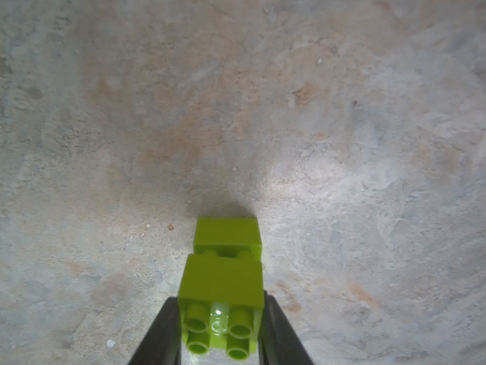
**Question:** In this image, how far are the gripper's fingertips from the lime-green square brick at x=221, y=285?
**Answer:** Estimated at 1.6 centimetres.

